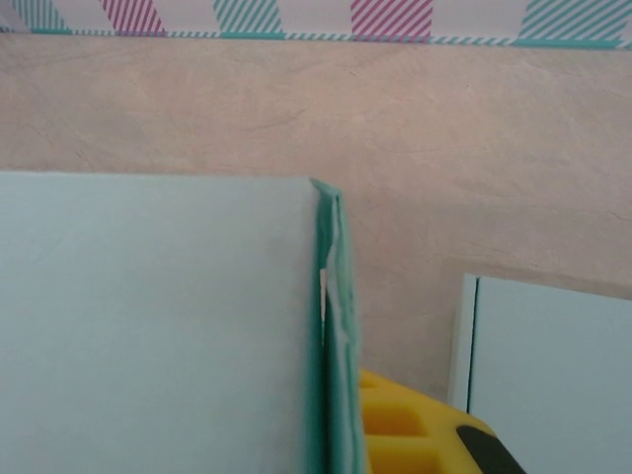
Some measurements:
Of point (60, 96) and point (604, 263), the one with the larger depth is point (60, 96).
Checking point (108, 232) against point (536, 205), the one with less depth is point (108, 232).
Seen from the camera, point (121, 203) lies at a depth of 6.7 centimeters.
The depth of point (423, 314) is 23.6 centimeters.
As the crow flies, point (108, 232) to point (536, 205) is 27.9 centimeters.
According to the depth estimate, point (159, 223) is 6.5 centimeters from the camera.
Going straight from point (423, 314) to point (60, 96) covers 47.3 centimeters.
